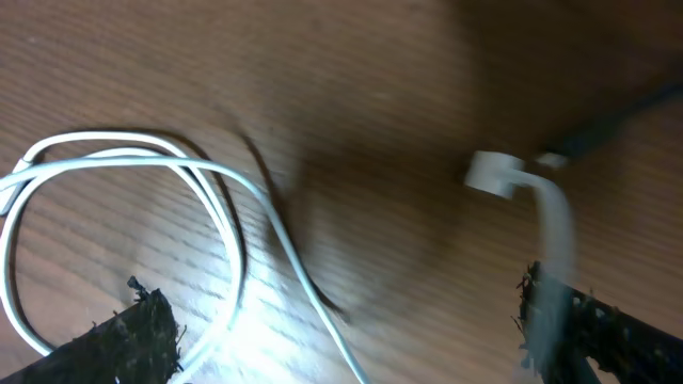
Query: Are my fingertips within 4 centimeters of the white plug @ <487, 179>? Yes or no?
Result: no
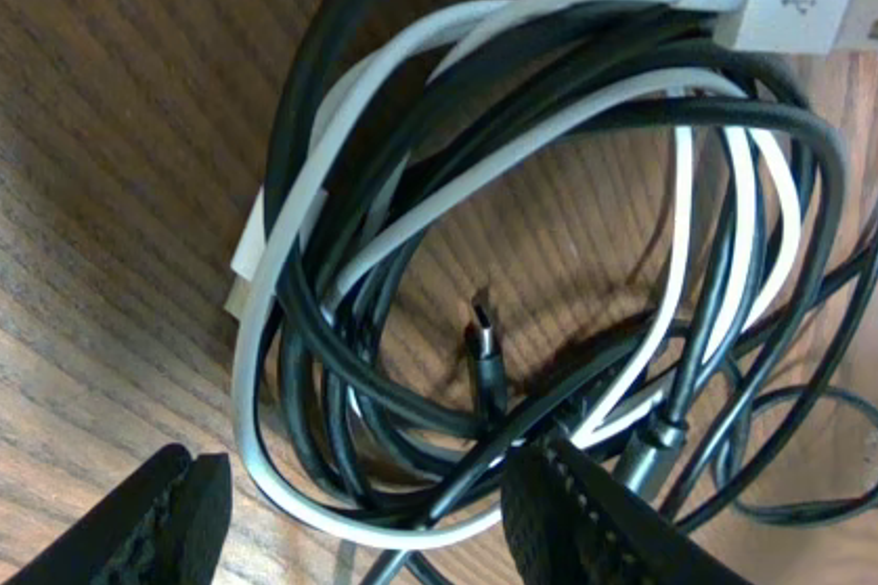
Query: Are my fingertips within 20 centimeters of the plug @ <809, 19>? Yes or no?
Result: yes
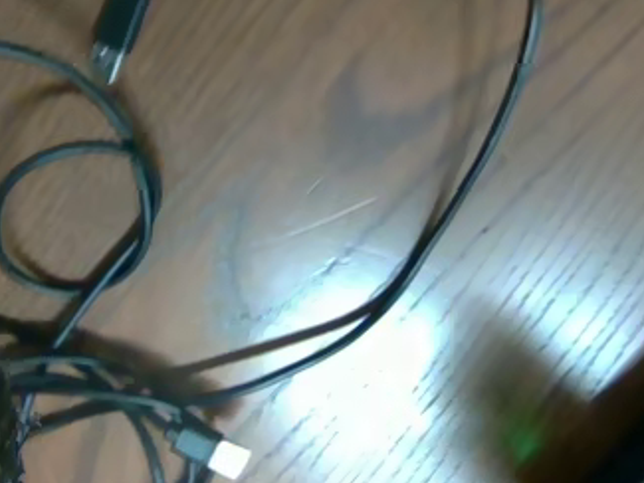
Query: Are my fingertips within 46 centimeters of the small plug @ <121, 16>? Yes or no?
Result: yes
